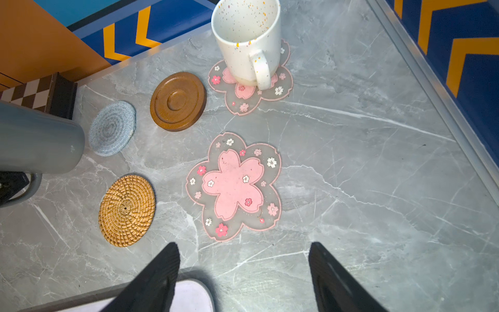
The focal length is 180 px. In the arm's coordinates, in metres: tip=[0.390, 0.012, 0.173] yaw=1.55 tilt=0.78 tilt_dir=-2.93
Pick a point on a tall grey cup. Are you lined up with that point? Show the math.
Tall grey cup: at (37, 140)
Going straight down, the gripper lands at: (270, 225)
Gap right in the image: about -0.273 m
Gap up in the image: about 0.095 m
Image right, in the arm's axes = (cos(yaw), sin(yaw)) = (cos(1.55), sin(1.55)) = (0.021, 1.000)
Image up, in the arm's axes = (-sin(yaw), cos(yaw)) = (-1.000, 0.021)
Move = gap right * image right + gap up * image up = -0.273 * (0.021, 1.000) + 0.095 * (-1.000, 0.021) = (-0.101, -0.271) m
Target = tip + move = (0.390, 0.012) + (-0.101, -0.271) = (0.289, -0.259) m
Length of the move = sqrt((-0.101)^2 + (-0.271)^2) = 0.289 m
Lined up (within 0.02 m)? 0.289 >= 0.02, so no
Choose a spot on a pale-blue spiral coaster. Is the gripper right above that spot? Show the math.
Pale-blue spiral coaster: at (112, 128)
Going straight down, the gripper lands at: (270, 225)
Gap right in the image: about -0.300 m
Gap up in the image: about 0.159 m
Image right, in the arm's axes = (cos(yaw), sin(yaw)) = (cos(1.55), sin(1.55)) = (0.021, 1.000)
Image up, in the arm's axes = (-sin(yaw), cos(yaw)) = (-1.000, 0.021)
Move = gap right * image right + gap up * image up = -0.300 * (0.021, 1.000) + 0.159 * (-1.000, 0.021) = (-0.165, -0.297) m
Target = tip + move = (0.390, 0.012) + (-0.165, -0.297) = (0.225, -0.285) m
Length of the move = sqrt((-0.165)^2 + (-0.297)^2) = 0.340 m
Lined up (within 0.02 m)? 0.340 >= 0.02, so no
